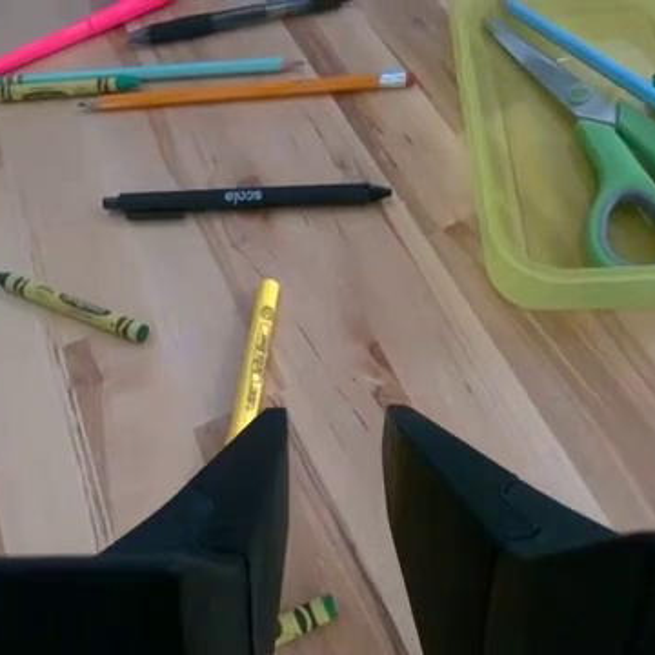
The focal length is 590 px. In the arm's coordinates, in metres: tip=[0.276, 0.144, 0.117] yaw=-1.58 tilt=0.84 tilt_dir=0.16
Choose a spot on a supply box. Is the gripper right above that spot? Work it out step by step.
Supply box: at (646, 164)
Spot straight below the gripper: (365, 530)
Error right in the picture ≈ 0.139 m
Error up in the picture ≈ 0.156 m
Picture right, in the arm's axes = (cos(yaw), sin(yaw)) = (cos(-1.58), sin(-1.58)) = (-0.009, -1.000)
Picture up, in the arm's axes = (-sin(yaw), cos(yaw)) = (1.000, -0.009)
Move = error right * picture right + error up * picture up = 0.139 * (-0.009, -1.000) + 0.156 * (1.000, -0.009) = (0.155, -0.140) m
Goal = tip + move = (0.276, 0.144) + (0.155, -0.140) = (0.431, 0.004) m
Length of the move = sqrt(0.155^2 + (-0.140)^2) = 0.209 m
Lined up (within 0.02 m)? 0.209 >= 0.02, so no
